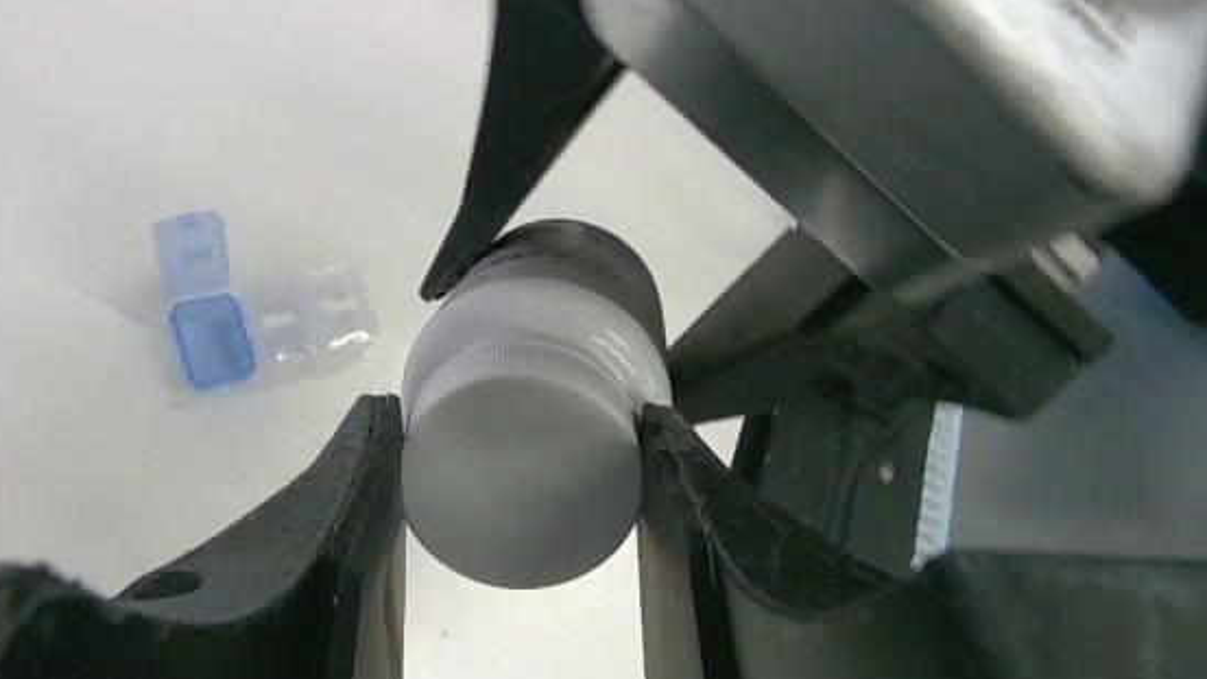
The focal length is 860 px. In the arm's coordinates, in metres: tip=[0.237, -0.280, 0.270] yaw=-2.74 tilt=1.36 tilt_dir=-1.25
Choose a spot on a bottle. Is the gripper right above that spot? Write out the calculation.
Bottle: pixel (535, 365)
Where the gripper would land: (526, 419)
Gap right in the picture ~ -0.006 m
Gap up in the picture ~ 0.001 m
Picture right, in the arm's axes = (cos(yaw), sin(yaw)) = (cos(-2.74), sin(-2.74)) = (-0.920, -0.391)
Picture up, in the arm's axes = (-sin(yaw), cos(yaw)) = (0.391, -0.920)
Move = gap right * picture right + gap up * picture up = -0.006 * (-0.920, -0.391) + 0.001 * (0.391, -0.920) = (0.006, 0.001) m
Target = tip + move = (0.237, -0.280) + (0.006, 0.001) = (0.243, -0.279) m
Length of the move = sqrt(0.006**2 + 0.001**2) = 0.006 m
Lined up (within 0.02 m)? 0.006 < 0.02, so yes
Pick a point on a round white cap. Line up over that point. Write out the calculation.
Round white cap: pixel (522, 450)
Where the gripper would land: (526, 419)
Gap right in the picture ~ -0.006 m
Gap up in the picture ~ -0.011 m
Picture right, in the arm's axes = (cos(yaw), sin(yaw)) = (cos(-2.74), sin(-2.74)) = (-0.920, -0.391)
Picture up, in the arm's axes = (-sin(yaw), cos(yaw)) = (0.391, -0.920)
Move = gap right * picture right + gap up * picture up = -0.006 * (-0.920, -0.391) + (-0.011) * (0.391, -0.920) = (0.001, 0.012) m
Target = tip + move = (0.237, -0.280) + (0.001, 0.012) = (0.238, -0.268) m
Length of the move = sqrt(0.001**2 + 0.012**2) = 0.012 m
Lined up to begin with (within 0.02 m)? 0.012 < 0.02, so yes
